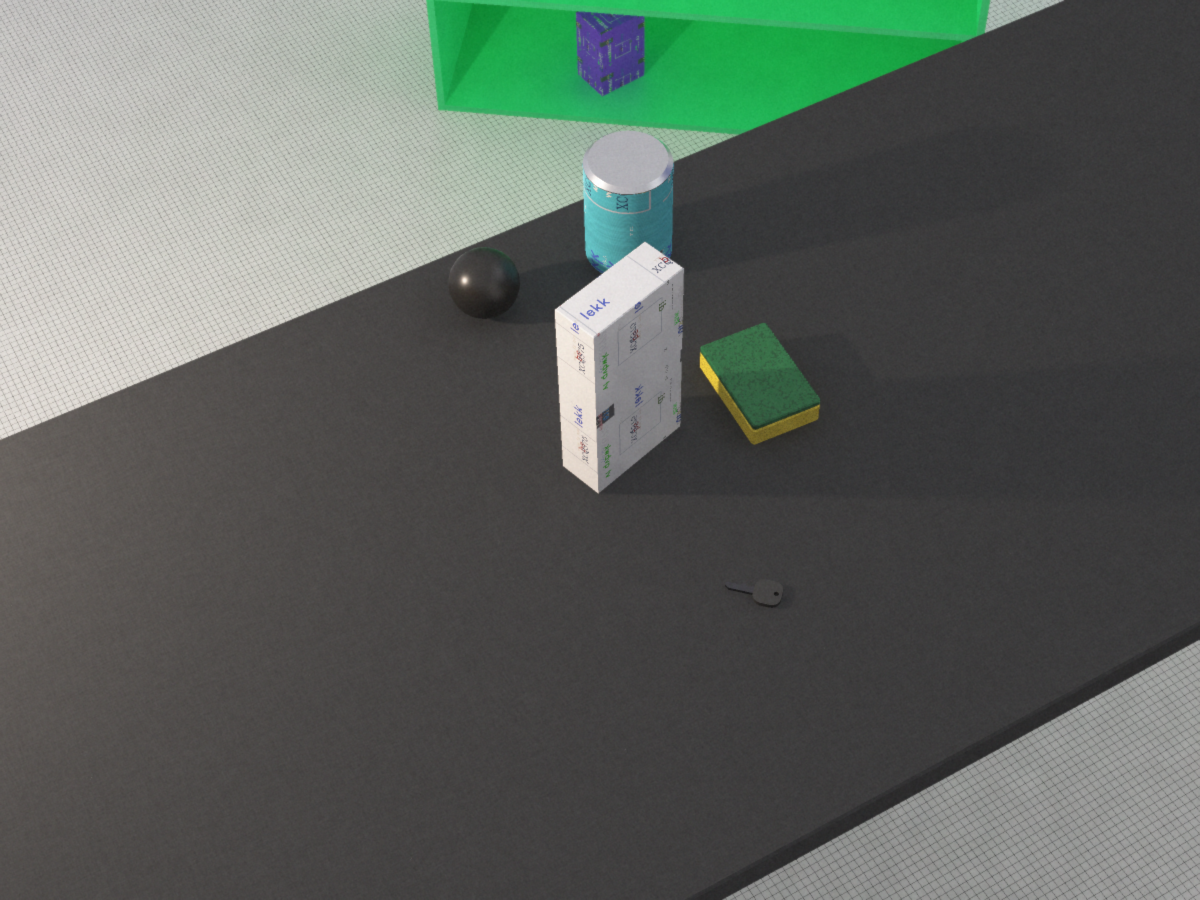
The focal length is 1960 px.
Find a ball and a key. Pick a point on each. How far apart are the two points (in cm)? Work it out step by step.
Ball: at (484, 283), depth ≈ 159.8 cm
Key: at (760, 592), depth ≈ 146.5 cm
Offset in the image plane ≈ 32.3 cm
Depth offset = 159.8 - 146.5 = 13.3 cm
Distance = sqrt(offset in the image plane^2 + depth offset^2) = sqrt(32.3^2 + 13.3^2) = 34.9 cm
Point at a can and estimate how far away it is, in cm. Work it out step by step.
Pixel: (627, 197)
Edge pixels: (584, 202), (672, 202)
Size in pixels = 672 - 584 = 88 px
True size ≈ 7.2 cm
Depth = focal length * true size / size in pixels = 1960 * 7.2 / 88 = 160.4 cm
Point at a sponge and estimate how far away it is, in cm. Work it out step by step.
Pixel: (759, 383)
Edge pixels: (726, 404), (792, 360)
Size in pixels = sqrt((792 - 726)^2 + (404 - 360)^2) = 79 px
True size ≈ 6.6 cm
Depth = focal length * true size / size in pixels = 1960 * 6.6 / 79 = 163.7 cm
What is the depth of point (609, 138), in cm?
161.5
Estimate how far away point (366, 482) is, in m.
1.54
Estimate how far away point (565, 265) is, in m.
1.68
